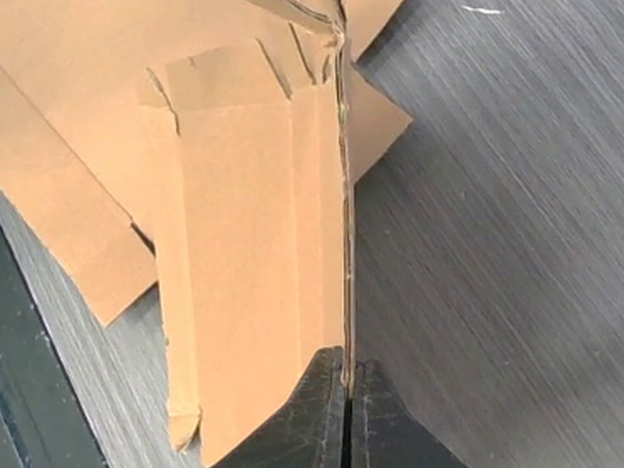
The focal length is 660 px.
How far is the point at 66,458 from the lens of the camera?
0.46 meters

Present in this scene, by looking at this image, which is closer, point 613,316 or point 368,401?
point 368,401

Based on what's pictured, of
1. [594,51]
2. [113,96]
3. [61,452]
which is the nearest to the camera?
[594,51]

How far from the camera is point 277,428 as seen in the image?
97 millimetres

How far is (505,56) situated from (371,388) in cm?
32.5

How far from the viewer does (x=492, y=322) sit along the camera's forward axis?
369mm

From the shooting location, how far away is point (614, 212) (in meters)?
0.35

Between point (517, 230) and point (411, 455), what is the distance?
30.8 cm

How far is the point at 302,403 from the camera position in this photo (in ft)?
0.35

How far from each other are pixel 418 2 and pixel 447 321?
0.659 feet

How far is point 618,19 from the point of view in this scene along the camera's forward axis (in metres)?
0.37

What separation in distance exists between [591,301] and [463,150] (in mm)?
115

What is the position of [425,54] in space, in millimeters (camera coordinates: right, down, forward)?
(71, -111, 413)

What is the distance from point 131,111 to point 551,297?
31.9 cm

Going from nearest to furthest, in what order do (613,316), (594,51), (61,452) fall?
(613,316), (594,51), (61,452)

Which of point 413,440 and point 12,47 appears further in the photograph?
point 12,47

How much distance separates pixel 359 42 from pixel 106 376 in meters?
0.28

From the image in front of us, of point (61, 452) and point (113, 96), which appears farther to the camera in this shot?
point (113, 96)

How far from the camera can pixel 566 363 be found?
35.0 centimetres

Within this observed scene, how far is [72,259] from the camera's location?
47.5 centimetres

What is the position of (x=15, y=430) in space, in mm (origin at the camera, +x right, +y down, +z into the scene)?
(-216, 144, 485)

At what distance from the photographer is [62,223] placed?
0.49 m

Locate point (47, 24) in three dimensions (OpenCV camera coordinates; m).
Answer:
(-0.203, -0.161, 0.537)
